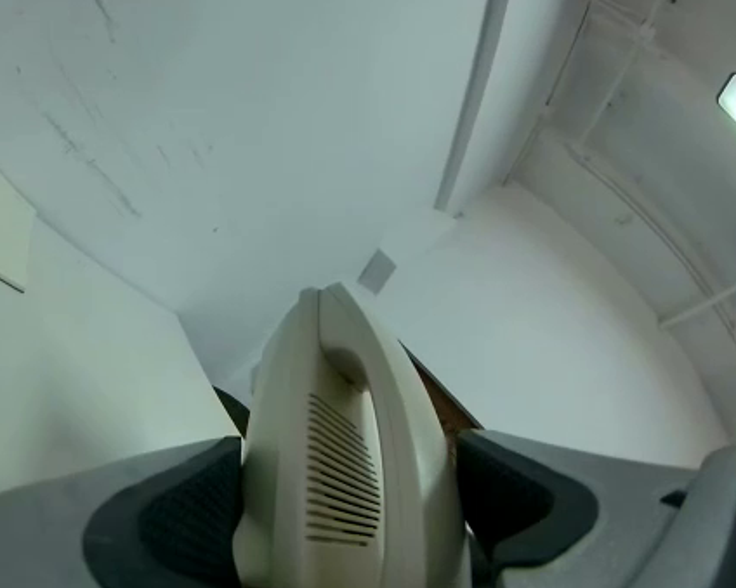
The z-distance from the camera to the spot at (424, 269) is 1581 mm.
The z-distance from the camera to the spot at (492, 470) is 76 mm.
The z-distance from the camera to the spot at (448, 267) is 1598 mm.
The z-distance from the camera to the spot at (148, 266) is 527 mm.
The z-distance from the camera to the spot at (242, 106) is 457 mm.
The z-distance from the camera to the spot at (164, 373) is 444 mm.
